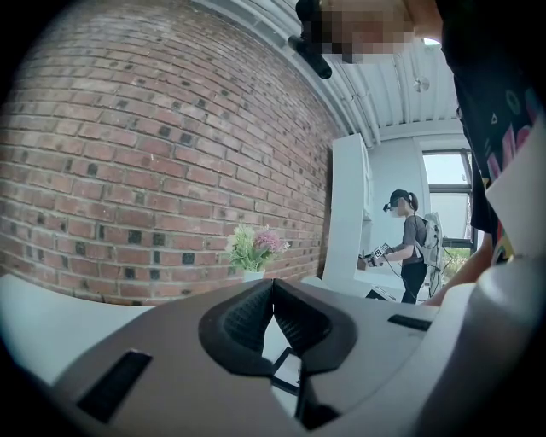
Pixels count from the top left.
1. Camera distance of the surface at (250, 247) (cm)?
~31.9 centimeters
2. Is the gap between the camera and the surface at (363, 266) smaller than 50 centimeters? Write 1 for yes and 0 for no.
0
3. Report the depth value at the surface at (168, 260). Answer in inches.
~14.0 inches
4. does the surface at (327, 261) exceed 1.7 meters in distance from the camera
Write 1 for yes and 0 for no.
0
